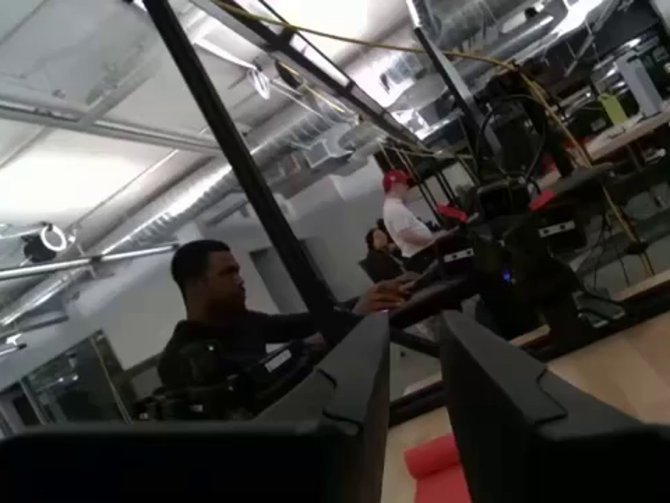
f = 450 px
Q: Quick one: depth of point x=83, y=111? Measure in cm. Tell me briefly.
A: Along the camera's viewing axis, point x=83, y=111 is 289.0cm out.
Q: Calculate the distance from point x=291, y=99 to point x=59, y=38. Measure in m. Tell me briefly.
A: The 3D distance between point x=291, y=99 and point x=59, y=38 comes to 1.909m.
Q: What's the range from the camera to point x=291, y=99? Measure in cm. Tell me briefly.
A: Along the camera's viewing axis, point x=291, y=99 is 402.3cm out.
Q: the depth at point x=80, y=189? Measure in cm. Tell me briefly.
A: Point x=80, y=189 has a depth from the camera of 381.6cm.
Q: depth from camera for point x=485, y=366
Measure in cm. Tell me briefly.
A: Point x=485, y=366 is at a depth of 7.6cm.
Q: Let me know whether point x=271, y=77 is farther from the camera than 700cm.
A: No
